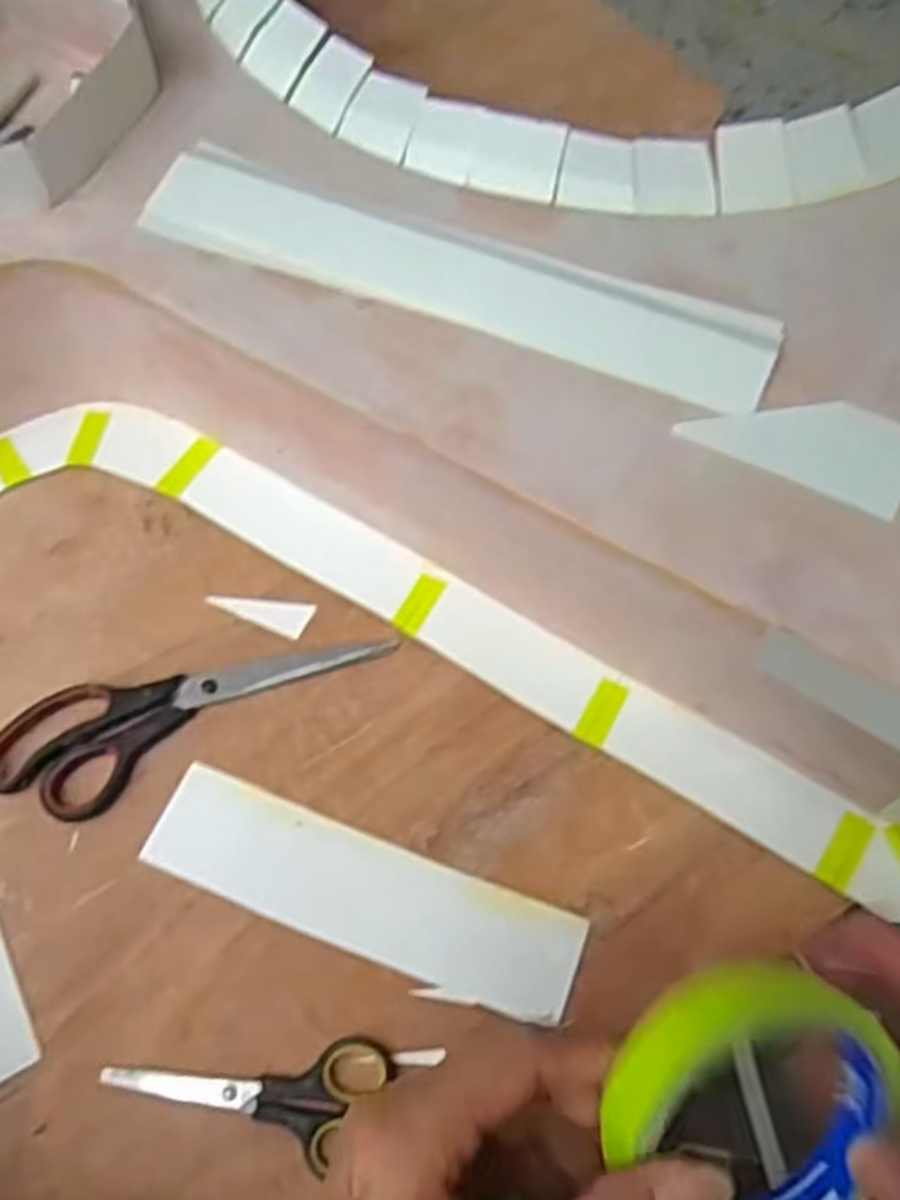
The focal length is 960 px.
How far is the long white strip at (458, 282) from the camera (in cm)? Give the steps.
Endpoints: (157, 188), (771, 375)
Real size ≈ 35.9 cm
Apparent size = sqrt((771 - 157)^2 + (375 - 188)^2) = 642 px
Depth = focal length * real size / apparent size = 960 * 35.9 / 642 = 53.7 cm
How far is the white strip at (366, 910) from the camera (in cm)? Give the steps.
Endpoints: (154, 823), (572, 989)
Real size ≈ 24.2 cm
Apparent size = sqrt((572 - 154)^2 + (989 - 823)^2) = 450 px
Depth = focal length * real size / apparent size = 960 * 24.2 / 450 = 51.6 cm
